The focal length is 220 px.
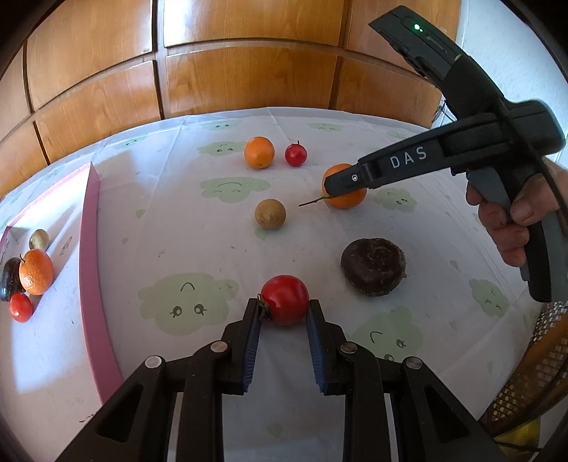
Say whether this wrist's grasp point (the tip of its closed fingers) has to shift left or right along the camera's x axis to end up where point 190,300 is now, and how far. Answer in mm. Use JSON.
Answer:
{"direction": "left", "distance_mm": 58}

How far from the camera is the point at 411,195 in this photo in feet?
0.77

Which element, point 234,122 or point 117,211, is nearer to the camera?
point 117,211

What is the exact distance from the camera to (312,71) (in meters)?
0.36

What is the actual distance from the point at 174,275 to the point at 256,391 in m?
0.09

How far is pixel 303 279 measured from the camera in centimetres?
14.6

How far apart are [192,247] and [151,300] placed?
51mm

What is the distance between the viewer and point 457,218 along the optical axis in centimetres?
21.9

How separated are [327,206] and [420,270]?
0.341 ft

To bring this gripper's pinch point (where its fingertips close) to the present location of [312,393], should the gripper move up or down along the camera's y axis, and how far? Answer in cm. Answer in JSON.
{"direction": "down", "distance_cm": 4.4}

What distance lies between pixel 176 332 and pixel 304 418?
0.09 meters

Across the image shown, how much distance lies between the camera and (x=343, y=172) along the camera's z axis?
0.15 meters

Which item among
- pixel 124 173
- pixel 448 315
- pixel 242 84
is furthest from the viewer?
pixel 242 84

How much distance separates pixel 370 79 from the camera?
38.6 centimetres

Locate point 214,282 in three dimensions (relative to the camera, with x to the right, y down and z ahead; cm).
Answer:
(-4.5, 2.3, 13.8)

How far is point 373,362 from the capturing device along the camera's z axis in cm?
6.5

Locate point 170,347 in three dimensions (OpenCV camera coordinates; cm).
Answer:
(-6.6, 5.8, 10.6)

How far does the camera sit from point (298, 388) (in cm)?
10.0

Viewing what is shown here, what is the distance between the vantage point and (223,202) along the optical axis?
192mm

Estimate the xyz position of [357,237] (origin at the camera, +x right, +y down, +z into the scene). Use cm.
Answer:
(6.3, -0.9, 17.7)

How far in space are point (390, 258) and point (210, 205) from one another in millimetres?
154

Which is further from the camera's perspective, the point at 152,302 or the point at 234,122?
the point at 234,122

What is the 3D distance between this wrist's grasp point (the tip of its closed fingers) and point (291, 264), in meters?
0.03

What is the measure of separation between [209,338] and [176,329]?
0.02 m

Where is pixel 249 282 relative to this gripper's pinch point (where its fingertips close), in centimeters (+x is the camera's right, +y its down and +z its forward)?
(-2.2, -1.2, 1.1)

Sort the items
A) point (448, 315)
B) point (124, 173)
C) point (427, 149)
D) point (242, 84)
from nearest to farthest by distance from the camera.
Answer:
point (427, 149), point (448, 315), point (124, 173), point (242, 84)

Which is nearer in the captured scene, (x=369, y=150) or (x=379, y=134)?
(x=369, y=150)
